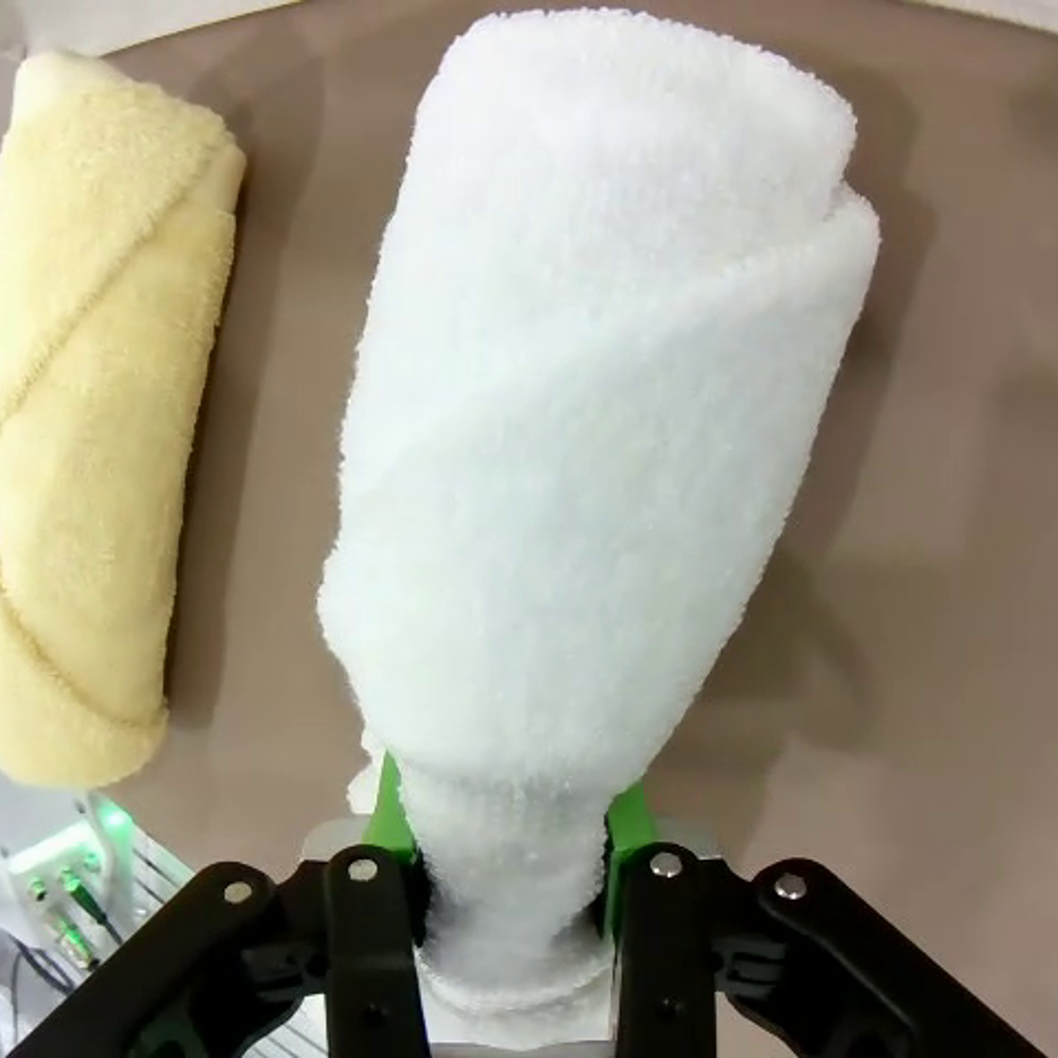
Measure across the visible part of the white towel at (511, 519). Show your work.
Physical span ≈ 6.7 cm
Endpoints: (339, 473), (754, 585)
Span in pixels = sqrt((754 - 339)^2 + (585 - 473)^2) = 430 px
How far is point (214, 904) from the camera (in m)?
0.09
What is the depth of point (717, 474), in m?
0.11
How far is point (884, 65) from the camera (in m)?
0.14
